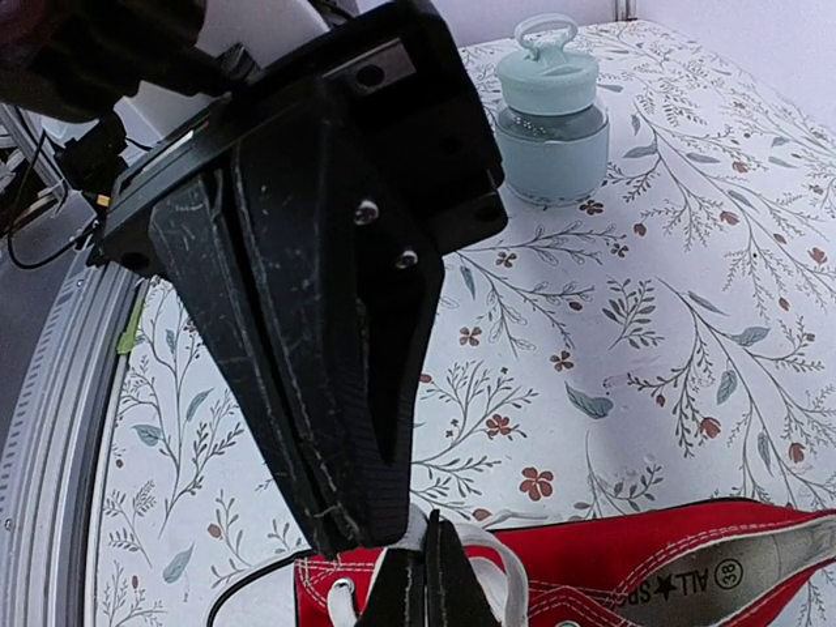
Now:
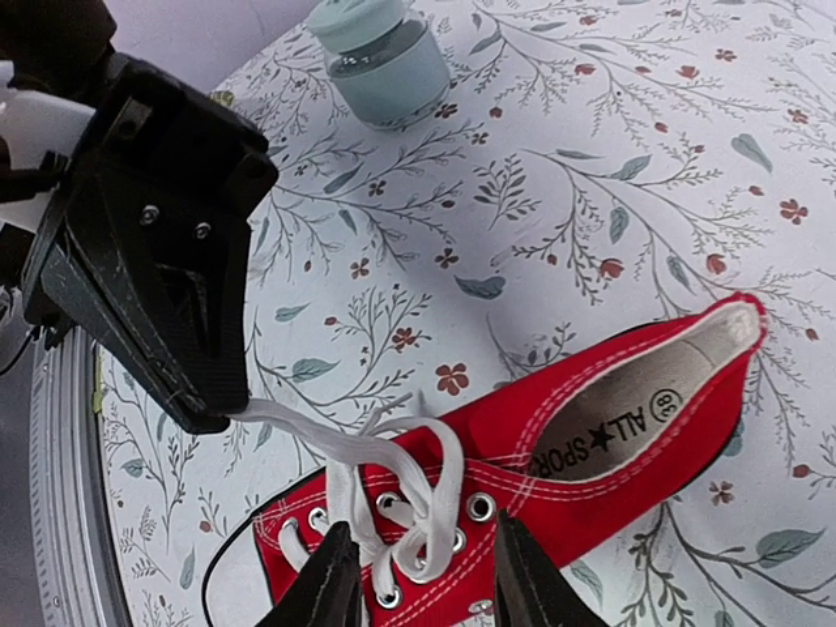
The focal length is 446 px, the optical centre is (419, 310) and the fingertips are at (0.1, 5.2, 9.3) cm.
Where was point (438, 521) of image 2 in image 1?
out of view
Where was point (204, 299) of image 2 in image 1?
[367, 347]
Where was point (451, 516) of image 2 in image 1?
out of view
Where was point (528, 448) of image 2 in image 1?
[628, 589]
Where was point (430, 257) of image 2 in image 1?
[546, 354]
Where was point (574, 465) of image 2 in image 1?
[635, 605]
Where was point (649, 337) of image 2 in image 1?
[757, 520]
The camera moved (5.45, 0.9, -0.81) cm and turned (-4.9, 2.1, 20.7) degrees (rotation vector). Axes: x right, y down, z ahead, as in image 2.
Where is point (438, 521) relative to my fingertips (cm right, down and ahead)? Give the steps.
In image 1: out of view, so can't triangulate
Depth ≈ 12.2 cm
Right of the camera ≈ 0.5 cm
Down from the camera ≈ 6.3 cm
Offset = (right, down, depth) - fingertips = (0.5, 6.3, 12.2) - (0.1, 5.2, 9.3) = (0.4, 1.1, 2.9) cm
Is that point where the fingertips would close? no
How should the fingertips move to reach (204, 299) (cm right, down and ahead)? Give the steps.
In image 1: (367, 347)
Lens distortion: too large to triangulate
Depth ≈ 13.1 cm
Right of the camera ≈ -6.9 cm
Down from the camera ≈ -0.3 cm
Offset = (right, down, depth) - fingertips = (-6.9, -0.3, 13.1) - (0.1, 5.2, 9.3) = (-7.0, -5.5, 3.8) cm
Is that point where the fingertips would close? no
